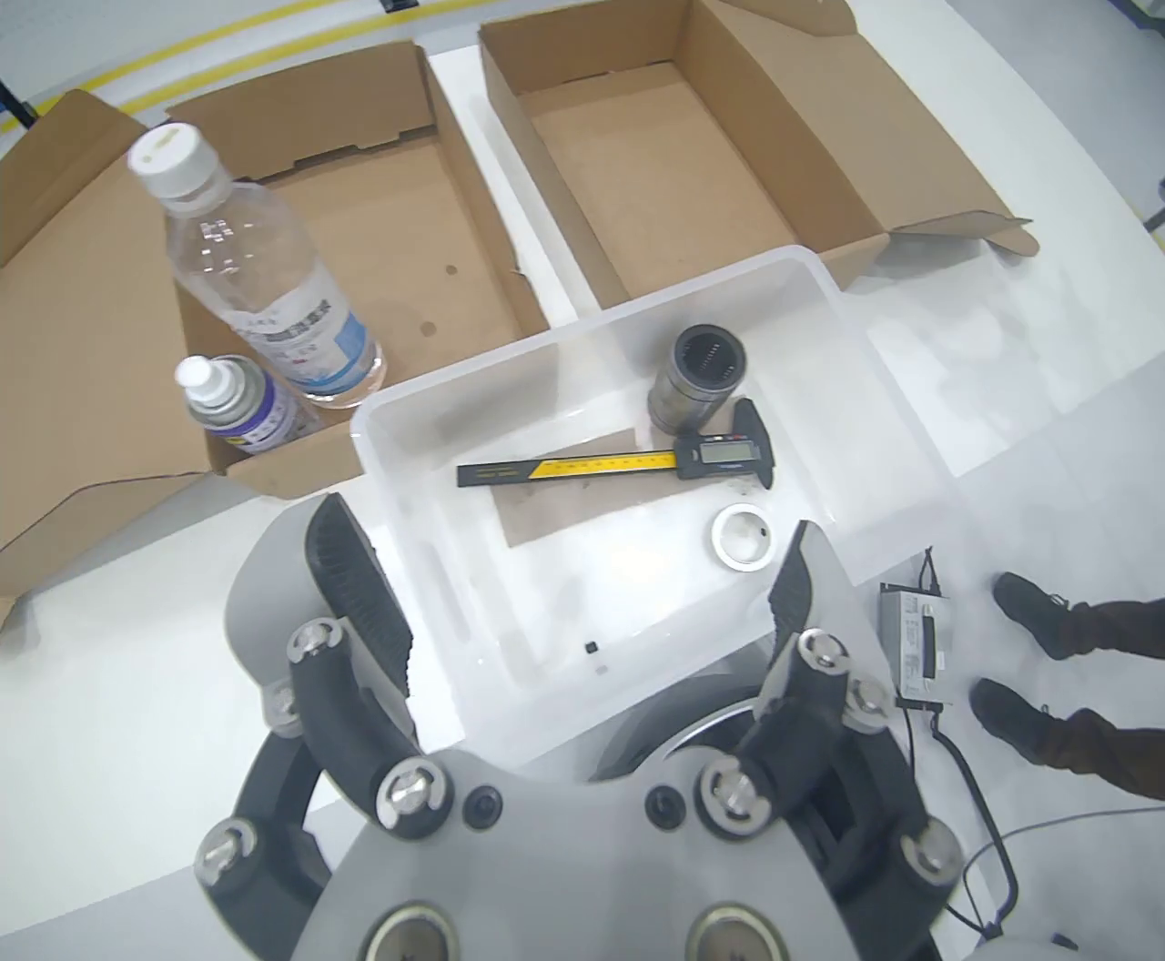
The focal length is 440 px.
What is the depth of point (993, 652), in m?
1.027
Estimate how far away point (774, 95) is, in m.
0.348
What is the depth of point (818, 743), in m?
0.070
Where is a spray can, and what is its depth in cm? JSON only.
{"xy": [240, 405], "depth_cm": 22.0}
